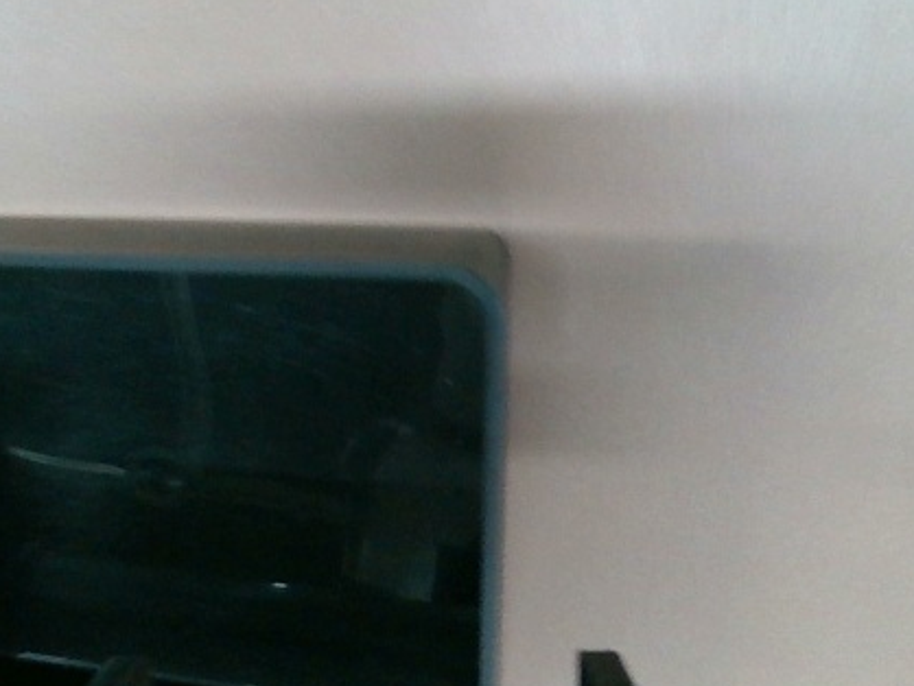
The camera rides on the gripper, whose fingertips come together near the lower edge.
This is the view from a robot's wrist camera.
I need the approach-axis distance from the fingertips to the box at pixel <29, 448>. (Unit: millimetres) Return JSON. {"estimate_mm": 229}
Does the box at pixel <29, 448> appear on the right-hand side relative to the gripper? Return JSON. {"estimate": false}
